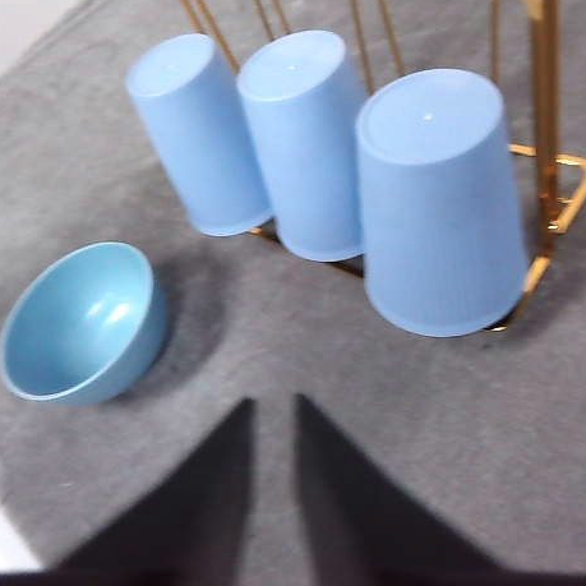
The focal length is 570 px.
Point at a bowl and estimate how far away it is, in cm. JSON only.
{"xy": [84, 322], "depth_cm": 43.8}
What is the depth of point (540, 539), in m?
0.261
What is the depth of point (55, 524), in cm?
37.4
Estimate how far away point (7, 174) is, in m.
0.660
